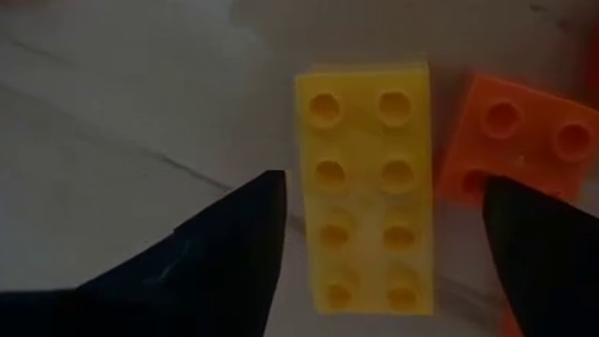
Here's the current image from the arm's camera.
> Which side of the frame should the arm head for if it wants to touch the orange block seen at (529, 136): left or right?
Right.
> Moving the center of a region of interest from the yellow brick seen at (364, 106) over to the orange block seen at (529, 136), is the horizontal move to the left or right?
Right.
